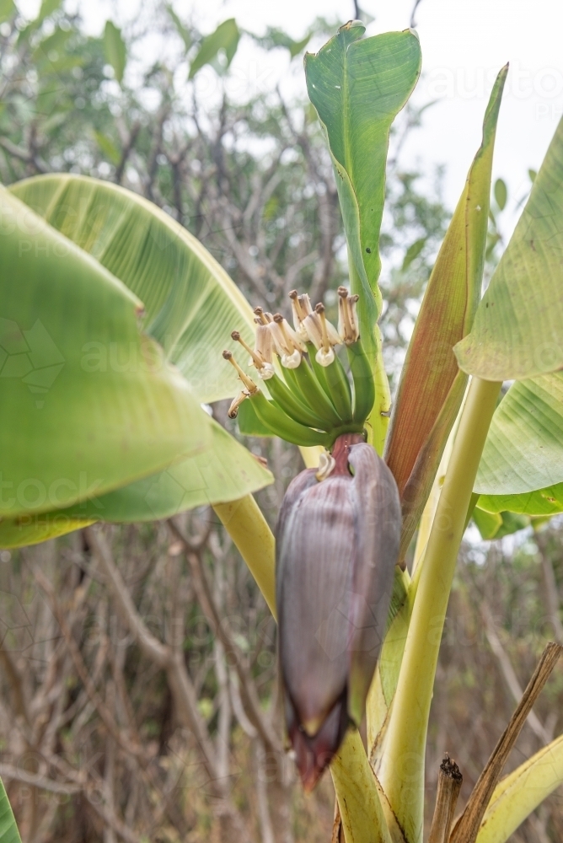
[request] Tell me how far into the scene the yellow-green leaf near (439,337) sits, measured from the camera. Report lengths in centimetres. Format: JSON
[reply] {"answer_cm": 72.5}
